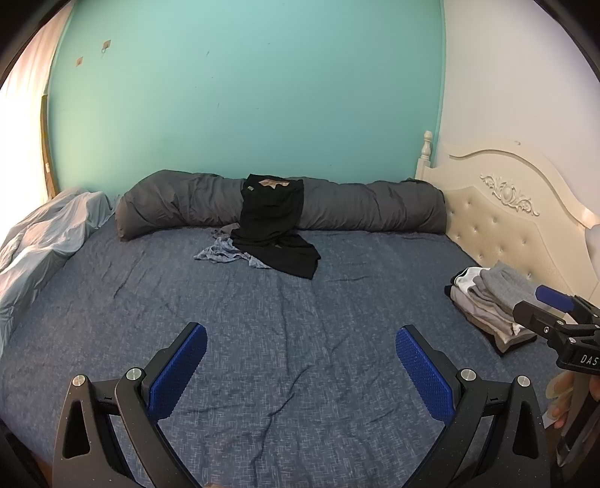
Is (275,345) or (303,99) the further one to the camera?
(303,99)

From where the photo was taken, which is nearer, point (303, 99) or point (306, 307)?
point (306, 307)

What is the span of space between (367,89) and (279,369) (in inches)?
56.47

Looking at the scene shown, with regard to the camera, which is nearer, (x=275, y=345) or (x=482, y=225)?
(x=275, y=345)

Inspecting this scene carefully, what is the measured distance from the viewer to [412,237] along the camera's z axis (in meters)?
1.108

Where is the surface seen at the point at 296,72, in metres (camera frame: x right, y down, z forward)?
(-0.034, -1.003, 0.973)

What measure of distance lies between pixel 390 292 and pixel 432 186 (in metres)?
0.766

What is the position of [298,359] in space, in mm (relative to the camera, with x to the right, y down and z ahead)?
(-9, 252, 522)

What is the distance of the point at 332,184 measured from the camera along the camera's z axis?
1216 millimetres

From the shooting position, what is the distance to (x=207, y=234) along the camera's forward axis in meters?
0.954

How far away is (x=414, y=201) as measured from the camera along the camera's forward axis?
3.532 feet

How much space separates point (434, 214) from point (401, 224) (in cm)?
19.9

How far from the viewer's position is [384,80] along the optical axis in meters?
1.032

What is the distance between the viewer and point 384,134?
4.012 ft

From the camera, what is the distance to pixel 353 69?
98.7cm

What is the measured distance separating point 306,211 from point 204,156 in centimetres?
68.0

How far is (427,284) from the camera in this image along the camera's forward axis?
2.639ft
